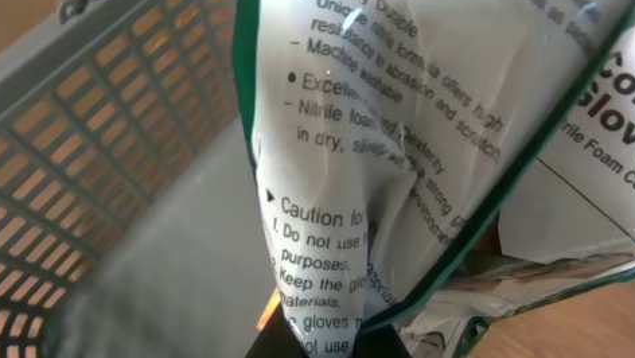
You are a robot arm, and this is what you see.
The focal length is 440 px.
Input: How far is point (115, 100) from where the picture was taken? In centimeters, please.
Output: about 35.8 cm
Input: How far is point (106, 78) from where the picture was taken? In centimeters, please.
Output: about 33.9 cm
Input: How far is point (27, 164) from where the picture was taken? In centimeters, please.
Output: about 32.3 cm
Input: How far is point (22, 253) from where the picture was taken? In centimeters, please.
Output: about 36.8 cm
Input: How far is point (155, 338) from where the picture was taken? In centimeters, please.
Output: about 44.8 cm
